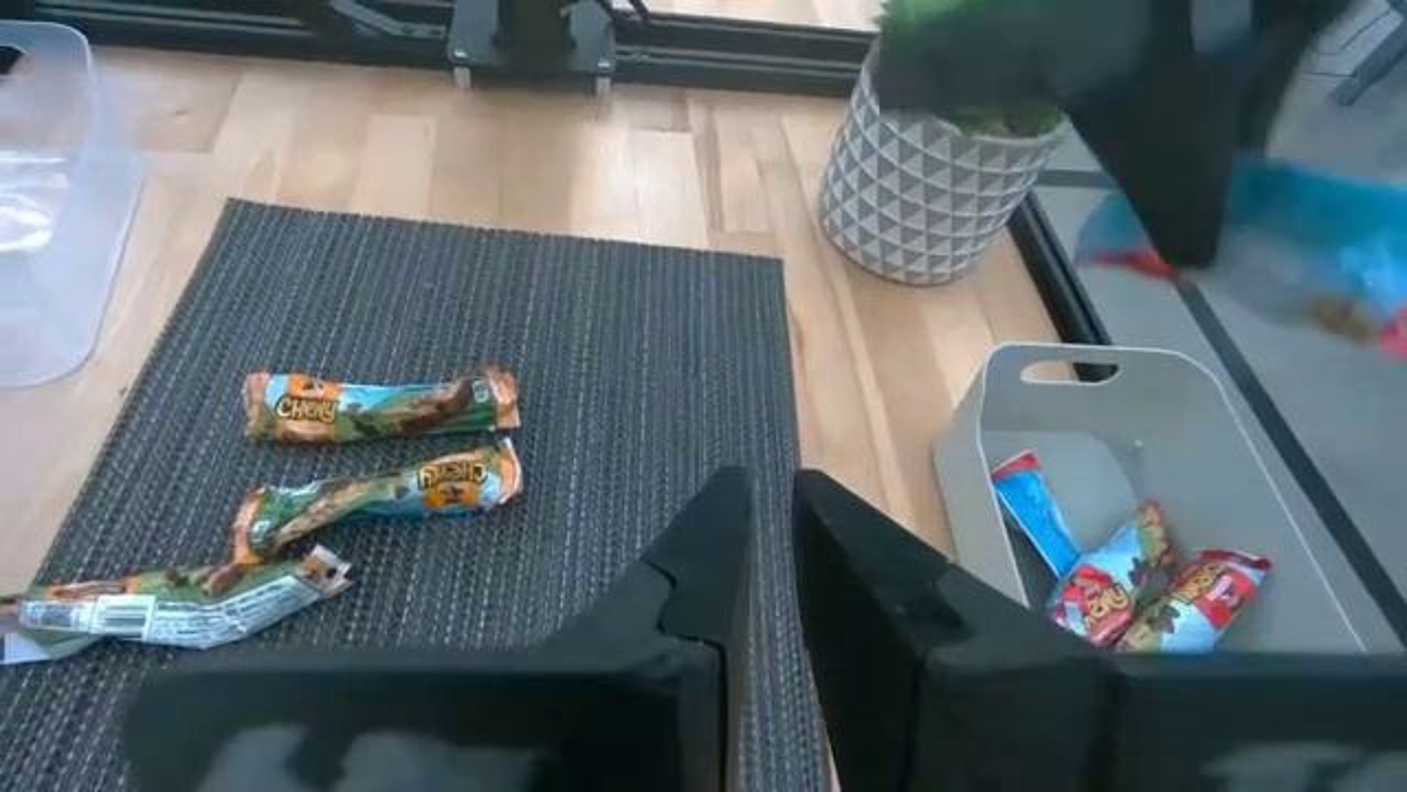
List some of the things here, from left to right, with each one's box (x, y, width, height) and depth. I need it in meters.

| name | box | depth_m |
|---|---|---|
| dark gray placemat | [0, 202, 827, 590] | 0.428 |
| clear plastic container | [0, 22, 143, 365] | 0.368 |
| white patterned plant pot | [820, 62, 246, 222] | 0.439 |
| gray plastic bin | [934, 343, 429, 308] | 0.408 |

